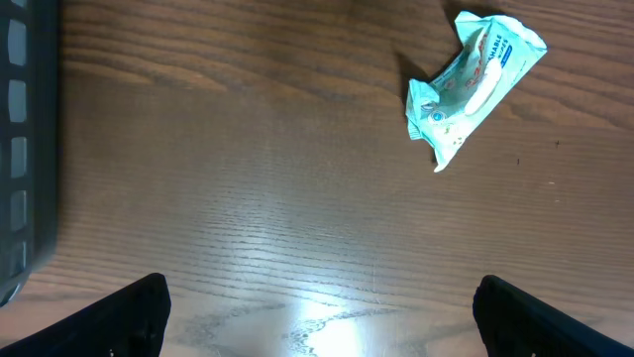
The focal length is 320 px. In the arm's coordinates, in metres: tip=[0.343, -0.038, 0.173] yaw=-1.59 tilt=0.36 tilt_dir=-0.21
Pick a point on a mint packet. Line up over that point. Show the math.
Mint packet: at (452, 103)
Going straight down, the gripper lands at: (303, 196)
Gap right in the picture ≈ 0.109 m
Gap up in the picture ≈ 0.075 m
Picture right, in the arm's axes = (cos(yaw), sin(yaw)) = (cos(-1.59), sin(-1.59)) = (-0.019, -1.000)
Picture up, in the arm's axes = (-sin(yaw), cos(yaw)) = (1.000, -0.019)
Move = gap right × picture right + gap up × picture up = 0.109 × (-0.019, -1.000) + 0.075 × (1.000, -0.019) = (0.073, -0.110) m
New position = tip + move = (0.343, -0.038) + (0.073, -0.110) = (0.416, -0.148) m
Length of the move = √(0.073² + (-0.110)²) = 0.132 m
Lined up already (within 0.02 m)? 0.132 ≥ 0.02, so no
